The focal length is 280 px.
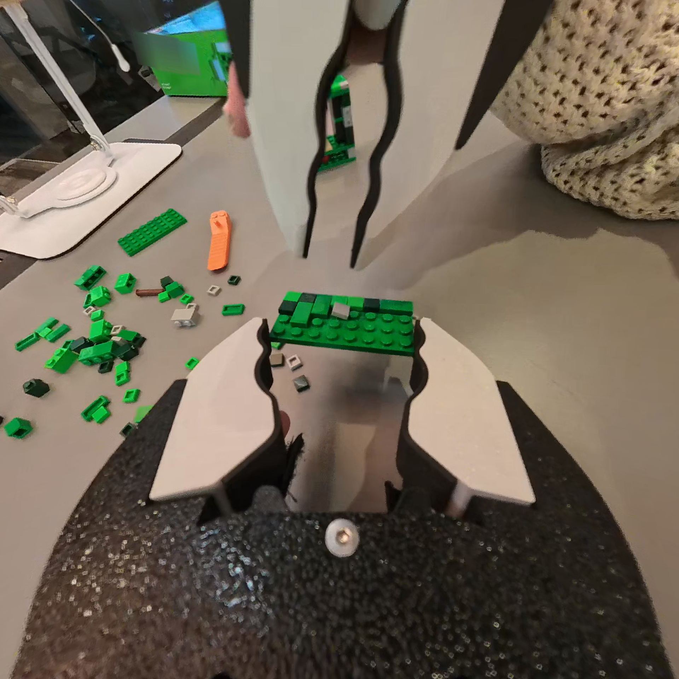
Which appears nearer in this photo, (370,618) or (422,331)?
(370,618)

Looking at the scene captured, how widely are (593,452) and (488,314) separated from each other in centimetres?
8.8

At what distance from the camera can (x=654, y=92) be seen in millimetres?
145

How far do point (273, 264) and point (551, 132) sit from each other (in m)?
0.21

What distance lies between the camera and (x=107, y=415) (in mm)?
183

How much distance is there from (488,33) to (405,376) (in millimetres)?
141

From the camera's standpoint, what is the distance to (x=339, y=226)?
0.830ft

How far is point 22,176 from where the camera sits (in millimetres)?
2361

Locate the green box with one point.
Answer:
(191, 69)

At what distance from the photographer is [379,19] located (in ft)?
0.34

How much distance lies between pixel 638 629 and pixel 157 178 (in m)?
0.48

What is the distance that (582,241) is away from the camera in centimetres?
20.3

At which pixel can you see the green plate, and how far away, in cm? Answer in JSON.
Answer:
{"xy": [345, 332], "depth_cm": 12.7}

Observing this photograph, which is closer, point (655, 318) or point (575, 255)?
point (655, 318)

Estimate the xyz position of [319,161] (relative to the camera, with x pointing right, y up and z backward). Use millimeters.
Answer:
(-8, 66, -105)

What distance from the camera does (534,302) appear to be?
183 millimetres

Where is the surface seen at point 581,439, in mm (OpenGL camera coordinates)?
(118, -49, -139)

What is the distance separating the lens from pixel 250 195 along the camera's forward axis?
30.2 centimetres

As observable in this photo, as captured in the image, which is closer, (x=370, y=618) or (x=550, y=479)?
(x=370, y=618)
